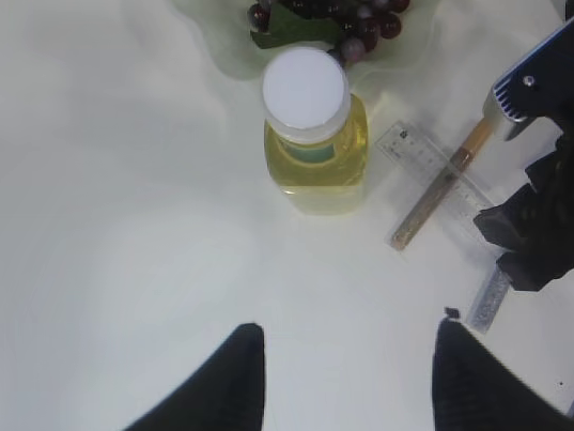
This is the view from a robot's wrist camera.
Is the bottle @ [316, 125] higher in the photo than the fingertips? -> yes
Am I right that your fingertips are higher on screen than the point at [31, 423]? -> yes
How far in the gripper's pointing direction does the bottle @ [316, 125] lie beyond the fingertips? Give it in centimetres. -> 13 cm
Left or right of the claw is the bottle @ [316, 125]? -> left
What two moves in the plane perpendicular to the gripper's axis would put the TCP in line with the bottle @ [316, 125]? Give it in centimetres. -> left: 1 cm and up: 3 cm
